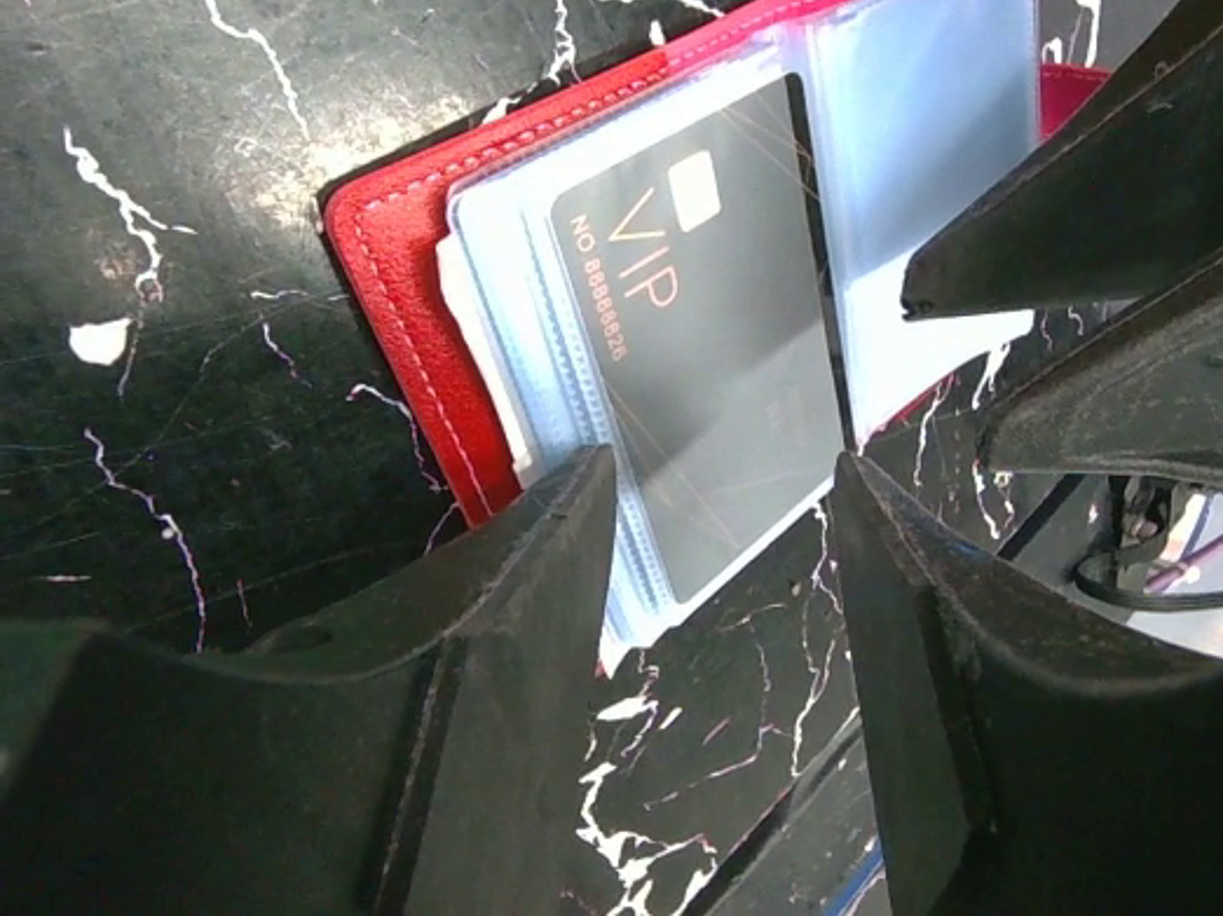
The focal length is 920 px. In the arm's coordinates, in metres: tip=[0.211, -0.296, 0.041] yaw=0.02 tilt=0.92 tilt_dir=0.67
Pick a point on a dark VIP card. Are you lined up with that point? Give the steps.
Dark VIP card: at (685, 242)
Where the gripper would land if lowered vertically: (659, 444)
Error right in the image ≈ 0.007 m
Error up in the image ≈ 0.035 m
Image right, in the arm's axes = (cos(yaw), sin(yaw)) = (cos(0.02), sin(0.02)) = (1.000, 0.020)
Image up, in the arm's axes = (-sin(yaw), cos(yaw)) = (-0.020, 1.000)
Move = error right × image right + error up × image up = 0.007 × (1.000, 0.020) + 0.035 × (-0.020, 1.000) = (0.006, 0.035) m
Target = tip + move = (0.211, -0.296) + (0.006, 0.035) = (0.217, -0.261) m
Distance to move = √(0.006² + 0.035²) = 0.036 m
Lined up (within 0.02 m)? 0.036 ≥ 0.02, so no
